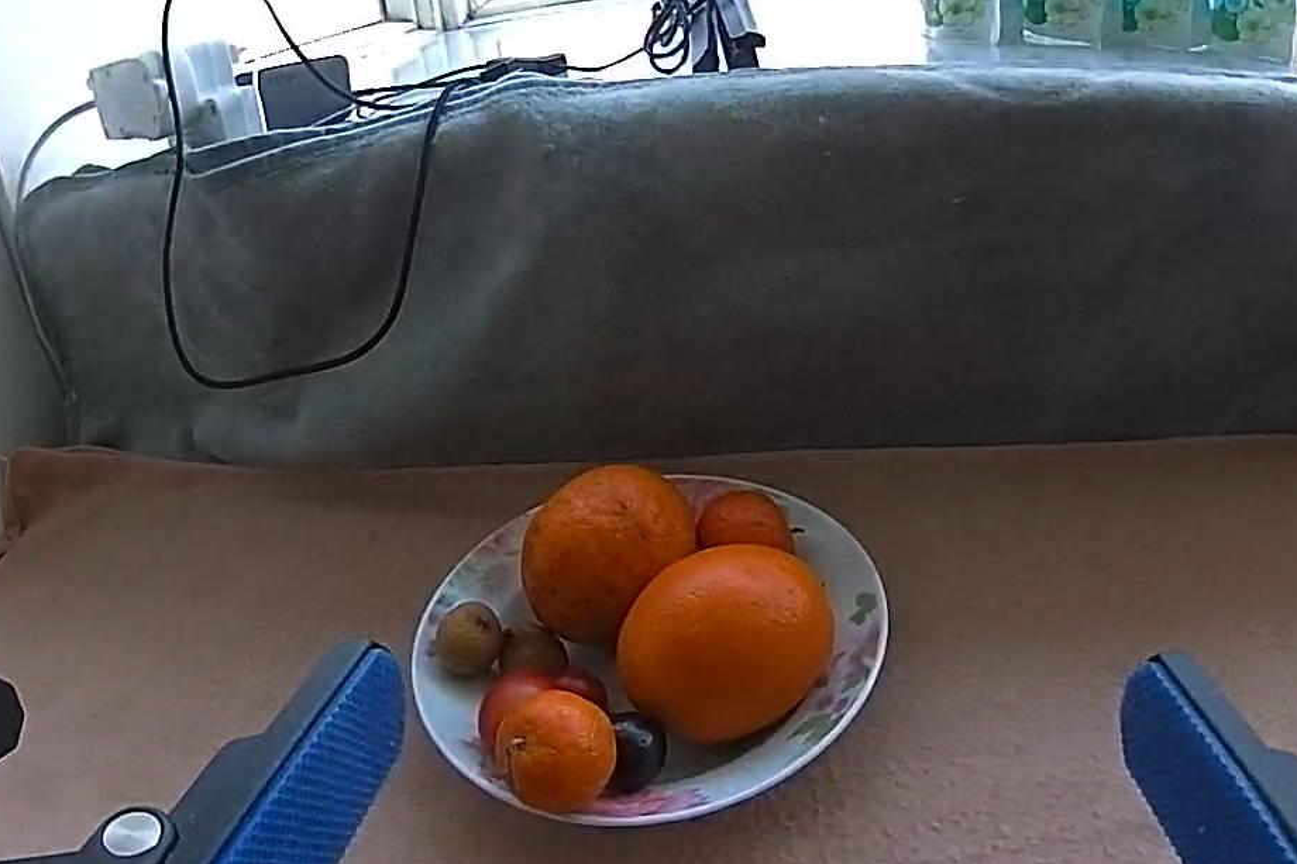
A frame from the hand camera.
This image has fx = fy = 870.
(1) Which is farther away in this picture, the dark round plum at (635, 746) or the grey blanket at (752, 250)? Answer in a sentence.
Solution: Of the dark round plum at (635, 746) and the grey blanket at (752, 250), the one with the larger depth is the grey blanket.
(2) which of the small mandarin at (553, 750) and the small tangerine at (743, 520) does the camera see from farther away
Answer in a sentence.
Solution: Of the small mandarin at (553, 750) and the small tangerine at (743, 520), the more remote from the camera is the small tangerine.
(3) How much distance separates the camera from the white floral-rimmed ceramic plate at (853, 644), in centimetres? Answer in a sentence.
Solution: The white floral-rimmed ceramic plate at (853, 644) lies at roughly 30.0 centimetres from the camera.
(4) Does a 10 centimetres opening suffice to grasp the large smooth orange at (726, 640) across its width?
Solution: yes
